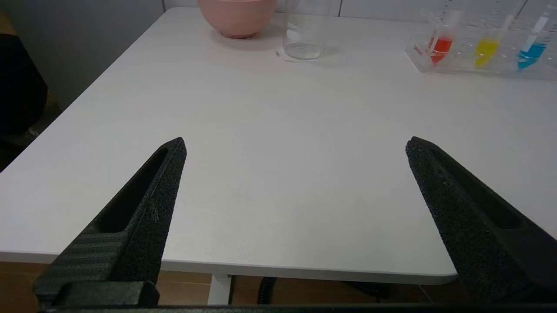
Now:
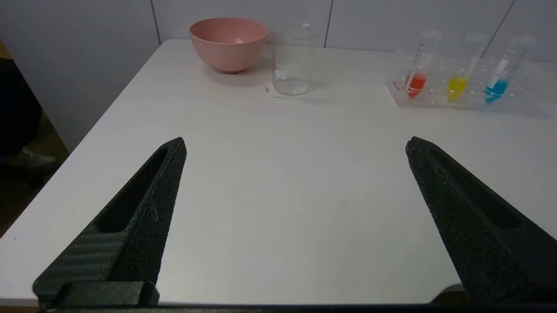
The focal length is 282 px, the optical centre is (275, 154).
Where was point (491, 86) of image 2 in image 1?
[525, 49]
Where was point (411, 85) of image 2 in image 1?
[436, 47]
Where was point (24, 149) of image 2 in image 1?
[30, 130]
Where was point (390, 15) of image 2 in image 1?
out of view
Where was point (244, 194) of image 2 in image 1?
[253, 155]
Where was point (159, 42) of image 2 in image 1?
[164, 10]
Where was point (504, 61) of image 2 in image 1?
[544, 19]
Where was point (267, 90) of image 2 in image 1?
[277, 54]
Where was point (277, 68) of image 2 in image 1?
[290, 27]
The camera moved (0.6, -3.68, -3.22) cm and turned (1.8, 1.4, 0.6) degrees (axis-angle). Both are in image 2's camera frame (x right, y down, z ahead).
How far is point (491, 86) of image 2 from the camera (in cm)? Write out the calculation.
Match in image 1: (525, 49)
Lens distortion: small
With the camera's turn undone = (525, 49) rotated by (-1.8, -1.4, -0.6) degrees = (509, 59)
Parallax in y = 59 − 86 = -27 px
Pixels from centre = 59 − 154 = -95 px
Depth = (focal length × move down − pixels from centre × move ahead) / parallax = (282 × (-3.68) − (-95) × (-3.22)) / (-27) = (-1037.76 − 305.9) / (-27) = -1343.66 / (-27) = 49.8 cm
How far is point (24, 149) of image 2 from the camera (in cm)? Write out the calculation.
Match in image 1: (30, 130)
Lens distortion: small
With the camera's turn undone = (30, 130) rotated by (-1.8, -1.4, -0.6) degrees = (18, 141)
Parallax in y = 141 − 149 = -8 px, too small to triangulate
Depth ≈ 130.3 cm
